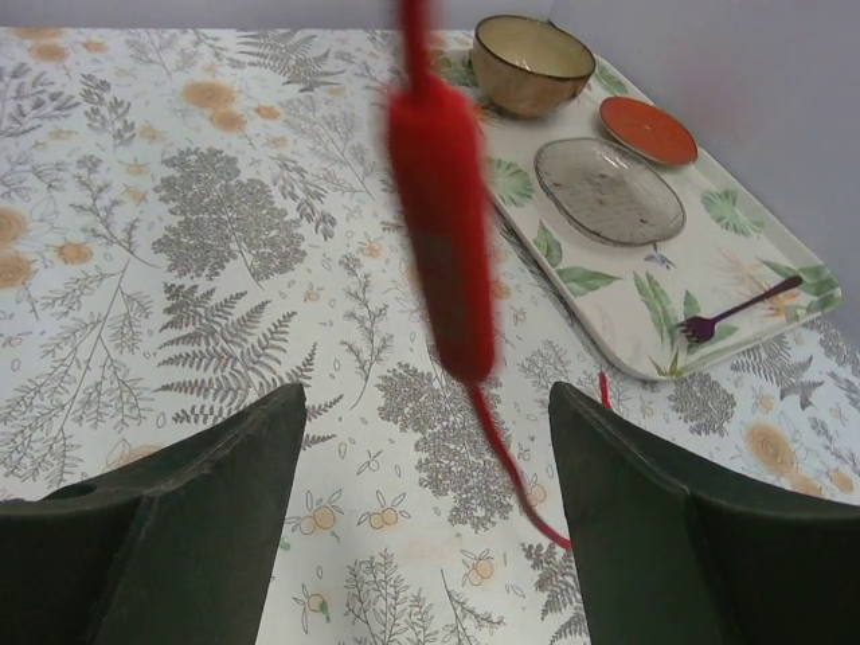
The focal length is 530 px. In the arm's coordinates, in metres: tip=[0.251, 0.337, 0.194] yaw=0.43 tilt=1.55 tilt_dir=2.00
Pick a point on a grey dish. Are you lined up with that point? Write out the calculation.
Grey dish: pixel (610, 195)
Spot straight below the gripper: (352, 562)
Error right in the picture ≈ 0.218 m
Error up in the picture ≈ 0.352 m
Picture right, in the arm's axes = (cos(yaw), sin(yaw)) = (cos(0.43), sin(0.43)) = (0.909, 0.417)
Picture up, in the arm's axes = (-sin(yaw), cos(yaw)) = (-0.417, 0.909)
Move = error right × picture right + error up × picture up = 0.218 × (0.909, 0.417) + 0.352 × (-0.417, 0.909) = (0.051, 0.411) m
New position = tip + move = (0.251, 0.337) + (0.051, 0.411) = (0.302, 0.748) m
Distance to move = √(0.051² + 0.411²) = 0.414 m
Lined up (within 0.02 m)? 0.414 ≥ 0.02, so no
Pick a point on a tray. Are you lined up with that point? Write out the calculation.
Tray: pixel (628, 294)
Spot straight below the gripper: (352, 562)
Error right in the picture ≈ 0.211 m
Error up in the picture ≈ 0.227 m
Picture right, in the arm's axes = (cos(yaw), sin(yaw)) = (cos(0.43), sin(0.43)) = (0.909, 0.417)
Picture up, in the arm's axes = (-sin(yaw), cos(yaw)) = (-0.417, 0.909)
Move = error right × picture right + error up × picture up = 0.211 × (0.909, 0.417) + 0.227 × (-0.417, 0.909) = (0.097, 0.294) m
New position = tip + move = (0.251, 0.337) + (0.097, 0.294) = (0.348, 0.631) m
Distance to move = √(0.097² + 0.294²) = 0.310 m
Lined up (within 0.02 m)? 0.310 ≥ 0.02, so no
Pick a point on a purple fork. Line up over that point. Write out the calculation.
Purple fork: pixel (696, 328)
Spot straight below the gripper: (352, 562)
Error right in the picture ≈ 0.268 m
Error up in the picture ≈ 0.200 m
Picture right, in the arm's axes = (cos(yaw), sin(yaw)) = (cos(0.43), sin(0.43)) = (0.909, 0.417)
Picture up, in the arm's axes = (-sin(yaw), cos(yaw)) = (-0.417, 0.909)
Move = error right × picture right + error up × picture up = 0.268 × (0.909, 0.417) + 0.200 × (-0.417, 0.909) = (0.160, 0.294) m
New position = tip + move = (0.251, 0.337) + (0.160, 0.294) = (0.411, 0.631) m
Distance to move = √(0.160² + 0.294²) = 0.335 m
Lined up already (within 0.02 m)? 0.335 ≥ 0.02, so no
